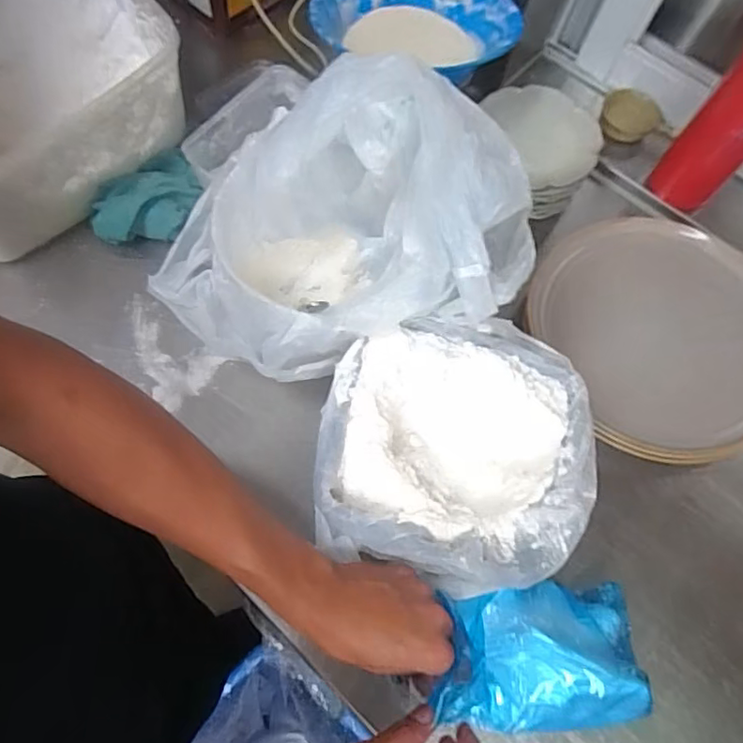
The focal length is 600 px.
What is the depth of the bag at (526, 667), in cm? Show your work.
Edge pixels: (429, 696), (651, 694)
Real span ≈ 17.9 cm
Apparent span = √((651 - 429)² + (696 - 694)²) = 222 px
Depth = focal length · real span / apparent span = 600 · 17.9 / 222 = 48.4 cm
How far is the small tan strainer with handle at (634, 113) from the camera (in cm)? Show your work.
Edge pixels: (600, 126), (669, 126)
Real span ≈ 8.4 cm
Apparent span = 669 - 600 = 69 px
Depth = focal length · real span / apparent span = 600 · 8.4 / 69 = 73.0 cm
